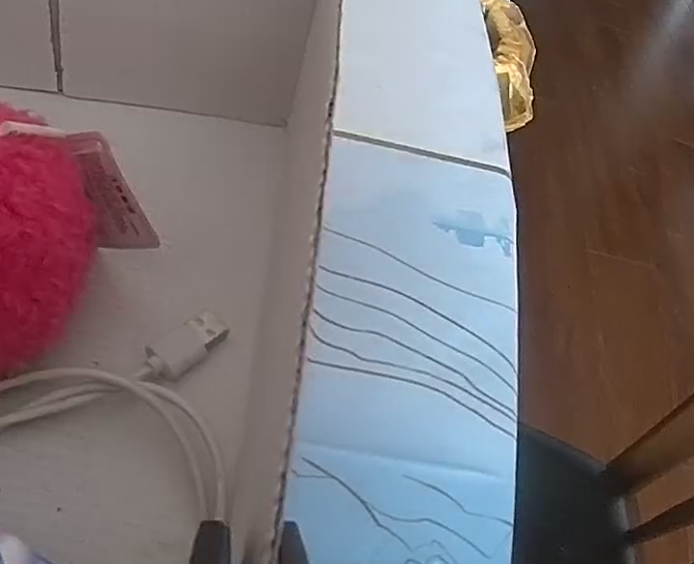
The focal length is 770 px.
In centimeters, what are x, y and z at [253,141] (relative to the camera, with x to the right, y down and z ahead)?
(-3.7, -5.8, 31.0)

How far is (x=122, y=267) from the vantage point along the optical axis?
259mm

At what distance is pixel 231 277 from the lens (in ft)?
0.875

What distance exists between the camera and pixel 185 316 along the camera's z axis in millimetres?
253

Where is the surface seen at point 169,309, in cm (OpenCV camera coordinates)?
(-6.0, 0.9, 25.3)

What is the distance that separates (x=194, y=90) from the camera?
30.6 cm

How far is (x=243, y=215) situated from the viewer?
0.284m

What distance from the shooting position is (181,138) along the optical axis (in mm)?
303

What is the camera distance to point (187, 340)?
0.793 feet

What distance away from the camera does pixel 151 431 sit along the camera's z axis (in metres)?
0.228

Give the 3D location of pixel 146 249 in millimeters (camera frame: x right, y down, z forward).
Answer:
(-71, -12, 266)

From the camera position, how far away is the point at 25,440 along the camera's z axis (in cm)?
21.6
